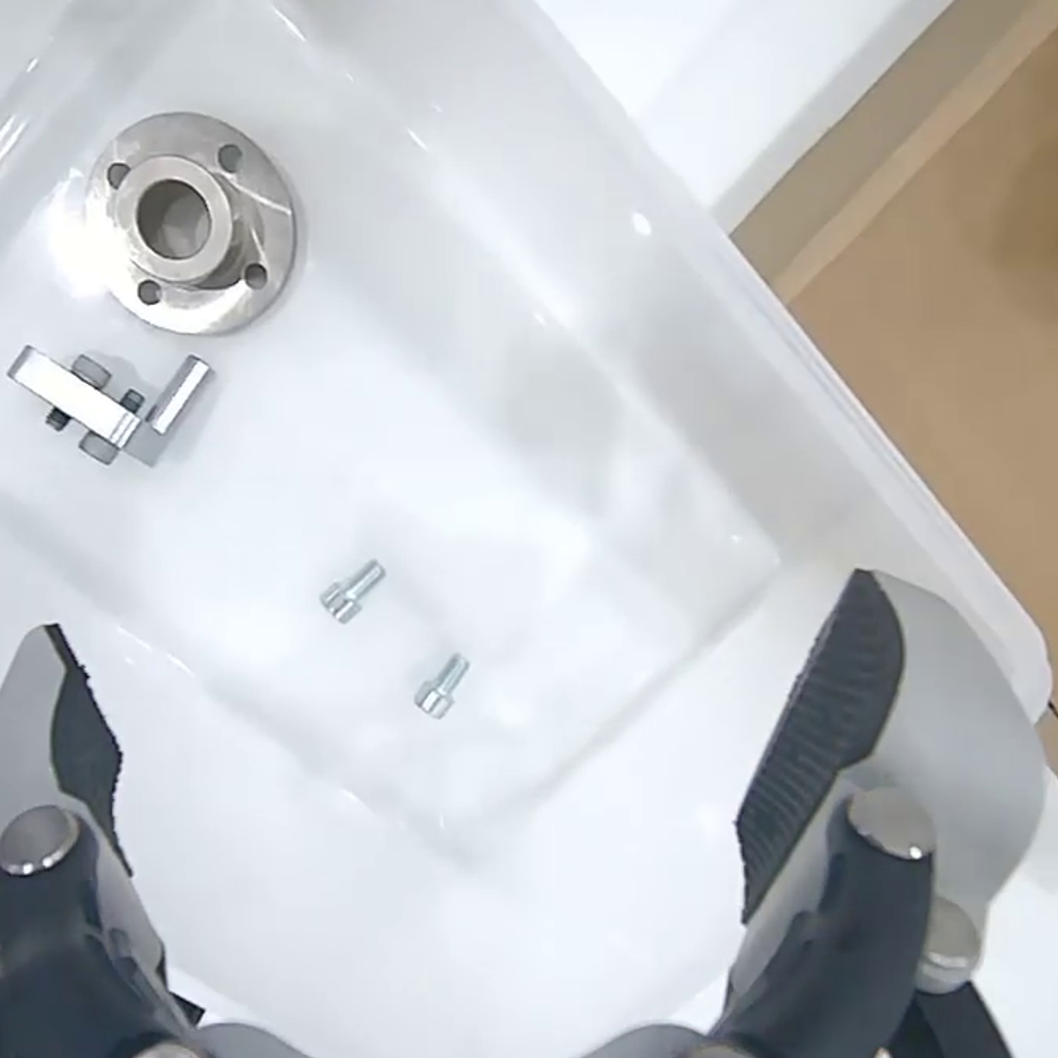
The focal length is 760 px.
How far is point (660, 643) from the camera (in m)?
0.273
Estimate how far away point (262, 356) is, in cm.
22.8
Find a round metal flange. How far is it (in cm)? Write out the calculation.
Position in the image: (198, 204)
Edges: (162, 115), (228, 331)
Span in the image = √((228 - 162)² + (331 - 115)²) = 226 px
True span ≈ 6.0 cm
Depth = focal length · true span / span in the image = 760 · 6.0 / 226 = 20.2 cm
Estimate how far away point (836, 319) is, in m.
0.234
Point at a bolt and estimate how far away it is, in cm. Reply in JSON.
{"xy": [436, 697], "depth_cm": 26.9}
